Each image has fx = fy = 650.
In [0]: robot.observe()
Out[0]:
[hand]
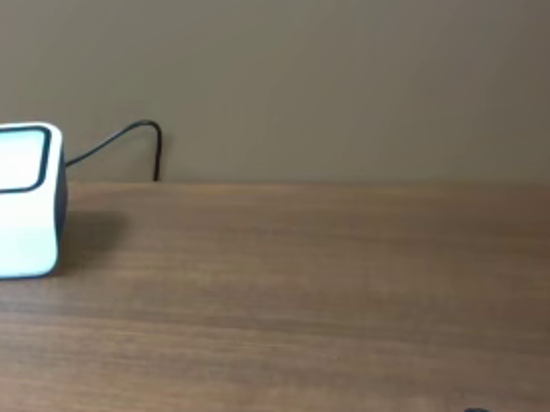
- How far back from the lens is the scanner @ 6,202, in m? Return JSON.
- {"estimate_m": 0.454}
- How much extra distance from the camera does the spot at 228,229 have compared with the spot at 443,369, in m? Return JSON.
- {"estimate_m": 0.149}
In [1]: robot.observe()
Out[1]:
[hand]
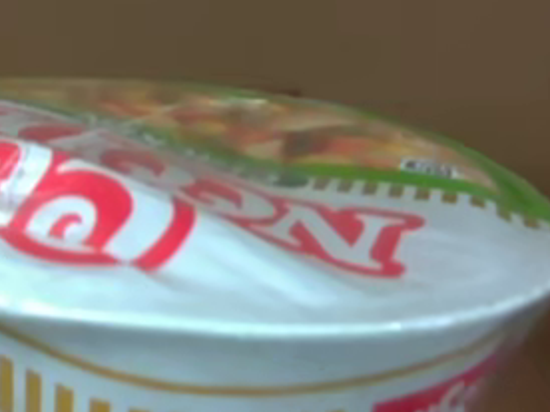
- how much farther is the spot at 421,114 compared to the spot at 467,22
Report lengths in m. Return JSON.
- {"estimate_m": 0.071}
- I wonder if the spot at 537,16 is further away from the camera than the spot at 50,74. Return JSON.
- {"estimate": false}
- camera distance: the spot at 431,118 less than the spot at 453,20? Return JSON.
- {"estimate": false}
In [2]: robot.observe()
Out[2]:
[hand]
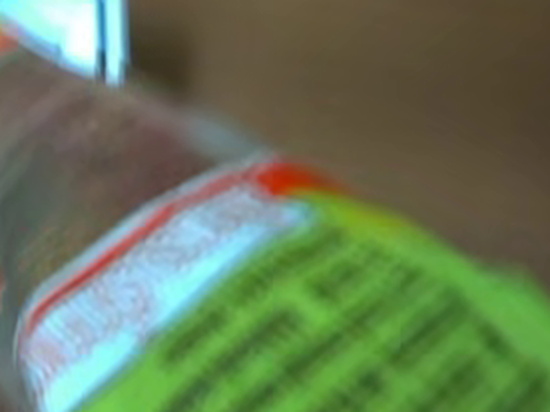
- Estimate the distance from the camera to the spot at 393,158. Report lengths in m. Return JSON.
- {"estimate_m": 0.470}
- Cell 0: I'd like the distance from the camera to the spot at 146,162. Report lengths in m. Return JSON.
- {"estimate_m": 0.632}
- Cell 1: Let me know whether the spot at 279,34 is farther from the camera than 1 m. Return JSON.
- {"estimate": false}
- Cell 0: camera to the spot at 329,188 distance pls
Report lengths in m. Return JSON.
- {"estimate_m": 0.623}
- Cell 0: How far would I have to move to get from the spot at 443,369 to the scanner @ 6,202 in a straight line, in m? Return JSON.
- {"estimate_m": 0.313}
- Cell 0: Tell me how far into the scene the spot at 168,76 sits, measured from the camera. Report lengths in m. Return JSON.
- {"estimate_m": 0.591}
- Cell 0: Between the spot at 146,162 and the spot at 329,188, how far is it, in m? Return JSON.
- {"estimate_m": 0.177}
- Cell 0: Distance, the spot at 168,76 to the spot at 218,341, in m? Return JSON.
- {"estimate_m": 0.279}
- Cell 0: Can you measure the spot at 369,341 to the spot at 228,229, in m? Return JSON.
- {"estimate_m": 0.172}
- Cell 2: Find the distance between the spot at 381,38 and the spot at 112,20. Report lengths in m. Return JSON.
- {"estimate_m": 0.207}
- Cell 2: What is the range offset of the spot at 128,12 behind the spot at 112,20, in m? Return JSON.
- {"estimate_m": 0.090}
